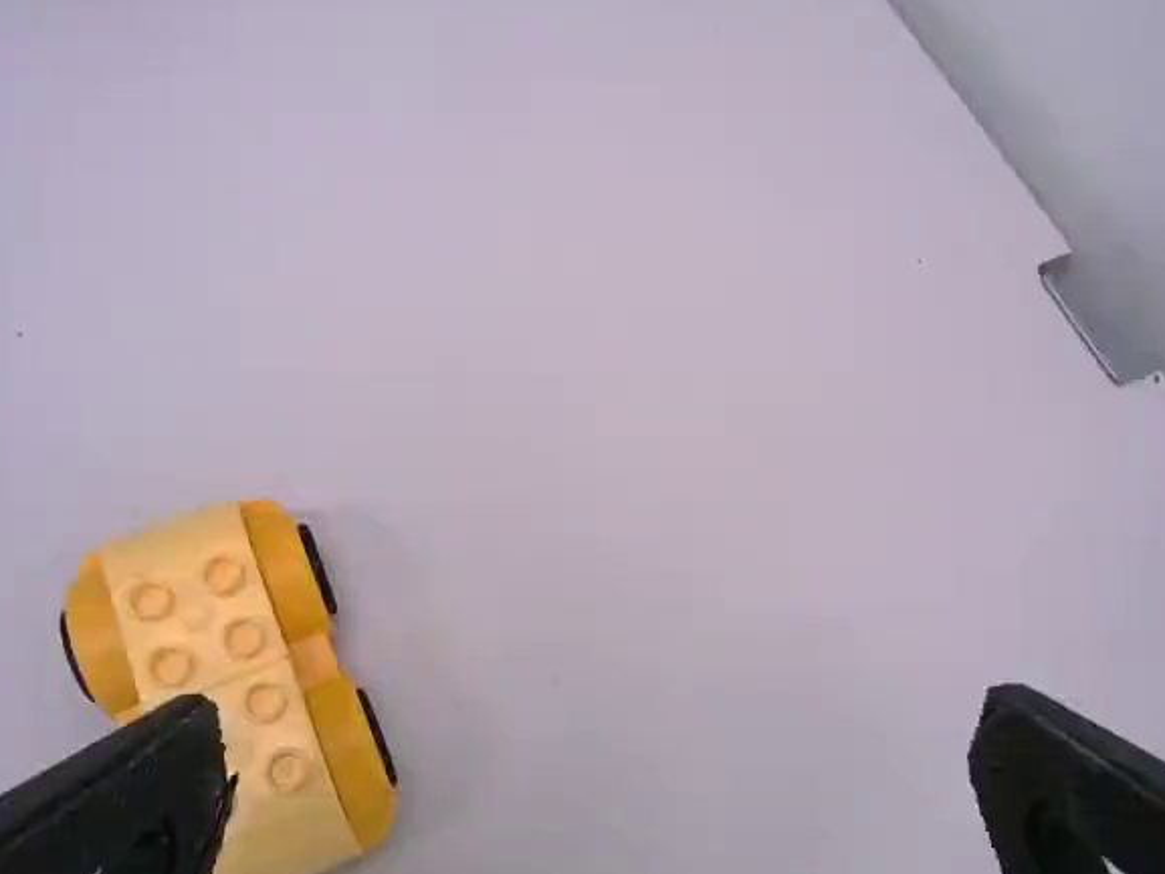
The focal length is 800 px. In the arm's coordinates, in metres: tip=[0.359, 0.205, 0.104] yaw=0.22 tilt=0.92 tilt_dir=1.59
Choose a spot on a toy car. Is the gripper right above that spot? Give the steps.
Toy car: at (213, 606)
Where the gripper would land: (479, 781)
Offset right in the image ≈ -0.068 m
Offset up in the image ≈ 0.036 m
Image right, in the arm's axes = (cos(yaw), sin(yaw)) = (cos(0.22), sin(0.22)) = (0.976, 0.218)
Image up, in the arm's axes = (-sin(yaw), cos(yaw)) = (-0.218, 0.976)
Move = offset right × image right + offset up × image up = -0.068 × (0.976, 0.218) + 0.036 × (-0.218, 0.976) = (-0.074, 0.020) m
Target = tip + move = (0.359, 0.205) + (-0.074, 0.020) = (0.285, 0.225) m
Distance to move = √((-0.074)² + 0.020²) = 0.077 m
Lined up (within 0.02 m)? 0.077 ≥ 0.02, so no
